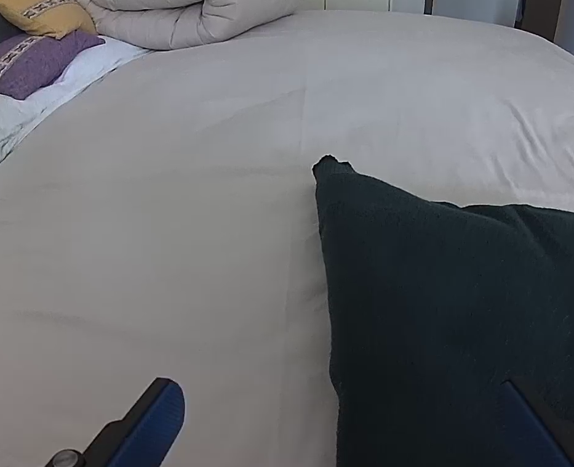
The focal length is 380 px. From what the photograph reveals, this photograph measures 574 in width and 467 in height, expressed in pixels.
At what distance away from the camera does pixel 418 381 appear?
0.194 metres

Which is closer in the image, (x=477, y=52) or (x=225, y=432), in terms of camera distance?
(x=225, y=432)

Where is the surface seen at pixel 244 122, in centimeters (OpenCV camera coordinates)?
(-6.6, -16.5, 54.4)

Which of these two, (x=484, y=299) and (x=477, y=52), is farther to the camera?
(x=477, y=52)

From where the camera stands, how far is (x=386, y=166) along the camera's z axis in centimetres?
43.6

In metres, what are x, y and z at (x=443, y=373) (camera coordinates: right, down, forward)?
(0.090, 0.081, 0.195)

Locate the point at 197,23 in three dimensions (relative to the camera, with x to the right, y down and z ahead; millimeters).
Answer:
(-293, -645, 1013)

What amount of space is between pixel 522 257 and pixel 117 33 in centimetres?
136.7

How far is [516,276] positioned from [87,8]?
152.7 cm

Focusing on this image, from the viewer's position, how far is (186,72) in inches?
31.74

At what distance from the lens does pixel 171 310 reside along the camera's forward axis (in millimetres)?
290

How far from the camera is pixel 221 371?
0.246 metres

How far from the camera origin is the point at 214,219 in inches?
14.81

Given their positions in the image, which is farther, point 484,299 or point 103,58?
point 103,58

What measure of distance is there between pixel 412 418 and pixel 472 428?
3.5cm

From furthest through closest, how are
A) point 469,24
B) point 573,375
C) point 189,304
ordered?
point 469,24 → point 189,304 → point 573,375

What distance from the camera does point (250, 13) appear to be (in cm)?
103.3

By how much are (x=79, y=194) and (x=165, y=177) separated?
0.130m

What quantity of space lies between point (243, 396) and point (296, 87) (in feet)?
1.800

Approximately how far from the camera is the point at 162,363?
0.252 meters

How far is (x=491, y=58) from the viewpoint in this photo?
0.749 m

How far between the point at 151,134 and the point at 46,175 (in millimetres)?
189

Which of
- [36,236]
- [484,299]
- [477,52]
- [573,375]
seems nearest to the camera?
[573,375]
